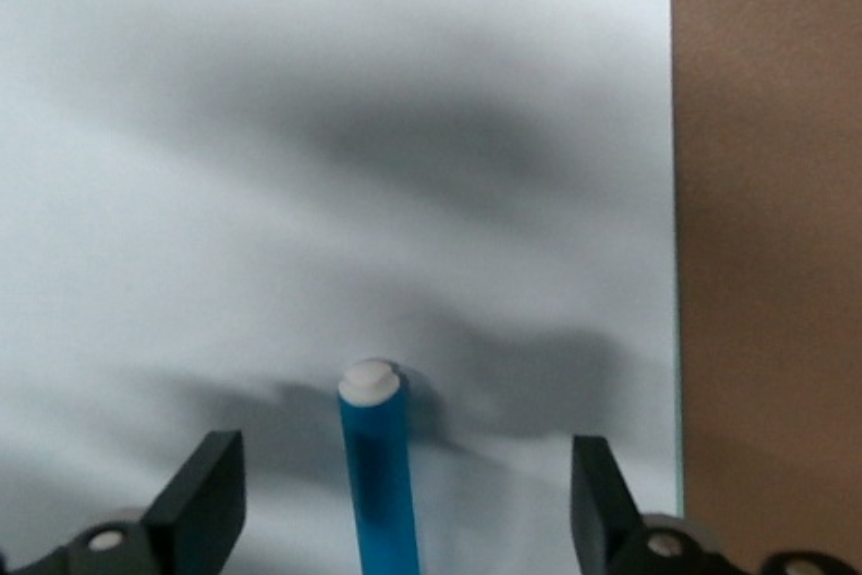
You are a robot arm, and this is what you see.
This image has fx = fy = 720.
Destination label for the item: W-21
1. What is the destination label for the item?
W-21
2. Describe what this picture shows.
A blue cylindrical object with a white end sits between two black gripper fingers over a pale surface, with a brown area along the right side.
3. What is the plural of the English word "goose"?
Geese
4. Next target the blue marker at (376, 498): what gripper-frame move gets the fingertips there, in mm?
left: 9 mm; down: 13 mm; forward: 9 mm
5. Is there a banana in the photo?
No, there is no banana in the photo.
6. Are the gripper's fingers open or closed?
The gripper's fingers are open.
